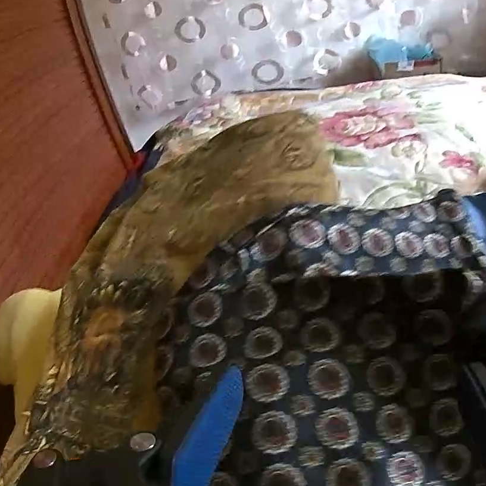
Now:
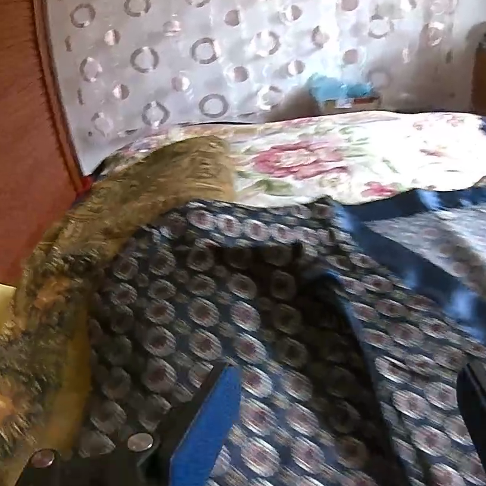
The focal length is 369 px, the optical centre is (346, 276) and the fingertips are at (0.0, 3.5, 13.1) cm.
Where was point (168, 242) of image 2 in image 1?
[262, 267]
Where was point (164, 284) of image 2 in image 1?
[265, 333]
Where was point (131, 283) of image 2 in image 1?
[216, 331]
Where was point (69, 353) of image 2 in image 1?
[134, 424]
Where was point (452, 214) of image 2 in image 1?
out of view
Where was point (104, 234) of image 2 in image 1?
[167, 248]
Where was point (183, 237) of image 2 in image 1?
[282, 260]
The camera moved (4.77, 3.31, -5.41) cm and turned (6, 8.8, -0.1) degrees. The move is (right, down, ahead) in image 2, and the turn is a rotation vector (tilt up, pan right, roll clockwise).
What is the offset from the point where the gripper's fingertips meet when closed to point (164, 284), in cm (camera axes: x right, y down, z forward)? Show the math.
Match in image 1: (265, 333)
Lens distortion: large, but it has little effect on this depth
Corrected for the turn = (265, 333) rotated by (-6, -8.8, 0.1) degrees = (200, 377)
Shift in y = 377 − 284 = 93 px
Pixels from centre = 377 − 276 = 101 px
Depth = (focal length × move down − pixels from centre × move ahead) ÷ shift = (369 × 3.31 − 101 × (-5.41)) ÷ 93 = (1221.39 − (-546.41)) ÷ 93 = 1767.8 ÷ 93 = 19.0 cm
Right of the camera ≈ -10.3 cm
Down from the camera ≈ 0.4 cm
From the fingertips = (right, down, depth) − fingertips = (-10.3, 0.4, 19.0) − (0.0, 3.5, 13.1) = (-10.3, -3.1, 5.9) cm
Between the fingers? no
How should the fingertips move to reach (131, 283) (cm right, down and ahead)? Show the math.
Match in image 1: (216, 331)
Lens distortion: large, but it has little effect on this depth
Corrected for the turn = (216, 331) rotated by (-6, -8.8, 0.1) degrees = (144, 376)
Shift in y = 376 − 283 = 93 px
Pixels from centre = 376 − 276 = 100 px
Depth = (focal length × move down − pixels from centre × move ahead) ÷ shift = (369 × 3.31 − 100 × (-5.41)) ÷ 93 = (1221.39 − (-541)) ÷ 93 = 1762.39 ÷ 93 = 19.0 cm
Right of the camera ≈ -12.7 cm
Down from the camera ≈ 0.4 cm
From the fingertips = (right, down, depth) − fingertips = (-12.7, 0.4, 19.0) − (0.0, 3.5, 13.1) = (-12.7, -3.1, 5.9) cm
Between the fingers? no
